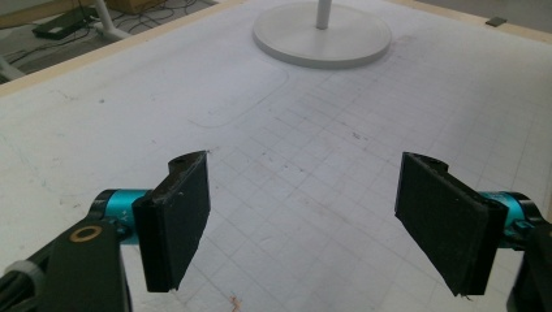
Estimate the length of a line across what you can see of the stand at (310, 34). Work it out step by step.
Physical span ≈ 20.4 cm
Opposite edges: (253, 34), (391, 34)
Apparent span = 391 − 253 = 138 px
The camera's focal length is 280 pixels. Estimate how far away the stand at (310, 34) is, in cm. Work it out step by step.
Depth = focal length × physical span / apparent span = 280 × 20.4 / 138 = 41.4 cm
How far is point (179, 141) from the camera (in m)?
0.28
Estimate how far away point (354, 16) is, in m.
0.46
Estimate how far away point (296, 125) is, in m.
0.29
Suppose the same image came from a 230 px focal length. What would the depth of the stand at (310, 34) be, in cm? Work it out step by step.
Depth = focal length × physical span / apparent span = 230 × 20.4 / 138 = 34.0 cm
